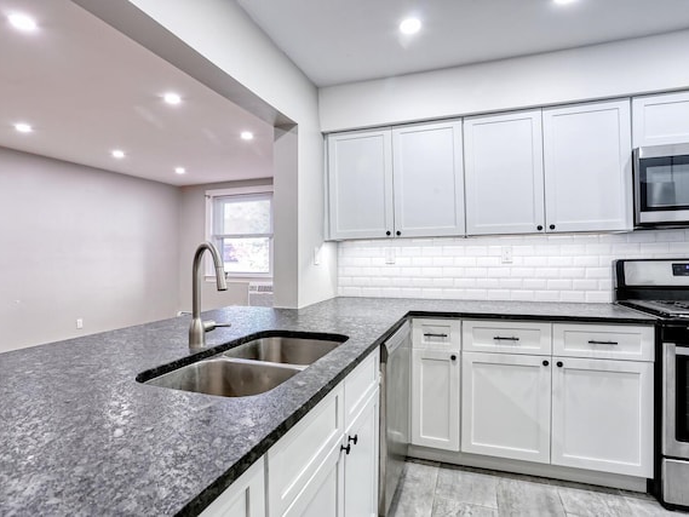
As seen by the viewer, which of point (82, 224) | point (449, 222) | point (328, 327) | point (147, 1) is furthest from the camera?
point (82, 224)

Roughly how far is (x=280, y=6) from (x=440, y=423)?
247 centimetres

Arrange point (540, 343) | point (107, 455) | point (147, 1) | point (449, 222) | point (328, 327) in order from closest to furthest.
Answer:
1. point (107, 455)
2. point (147, 1)
3. point (328, 327)
4. point (540, 343)
5. point (449, 222)

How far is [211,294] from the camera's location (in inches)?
254

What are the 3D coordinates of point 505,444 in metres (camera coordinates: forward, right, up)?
(2.26, 0.92, -1.07)

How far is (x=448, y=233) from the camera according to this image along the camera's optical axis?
105 inches

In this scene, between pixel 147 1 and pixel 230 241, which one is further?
pixel 230 241

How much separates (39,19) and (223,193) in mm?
4471

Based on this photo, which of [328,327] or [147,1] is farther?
[328,327]

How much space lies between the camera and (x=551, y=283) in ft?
8.92

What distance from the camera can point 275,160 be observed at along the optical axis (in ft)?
8.57

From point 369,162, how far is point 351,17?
979mm

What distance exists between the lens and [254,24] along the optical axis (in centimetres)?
208

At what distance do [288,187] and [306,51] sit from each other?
0.83 meters

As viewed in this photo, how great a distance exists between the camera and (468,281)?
2.89 metres

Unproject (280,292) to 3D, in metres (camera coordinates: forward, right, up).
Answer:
(2.59, -0.43, -0.22)

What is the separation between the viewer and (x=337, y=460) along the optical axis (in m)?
1.21

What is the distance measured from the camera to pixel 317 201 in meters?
2.85

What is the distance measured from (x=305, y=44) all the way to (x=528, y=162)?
1574 millimetres

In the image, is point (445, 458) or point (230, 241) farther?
point (230, 241)

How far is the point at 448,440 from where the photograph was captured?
2344mm

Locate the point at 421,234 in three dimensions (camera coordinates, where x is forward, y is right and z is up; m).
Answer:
(2.74, 0.54, 0.17)

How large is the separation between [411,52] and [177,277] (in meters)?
5.62
